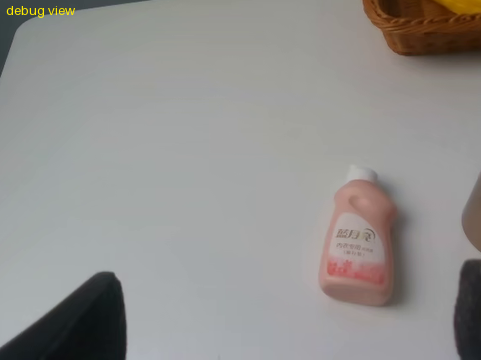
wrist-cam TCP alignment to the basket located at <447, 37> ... Right by 209 millimetres, then up by 11 millimetres
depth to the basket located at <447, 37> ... 470 millimetres
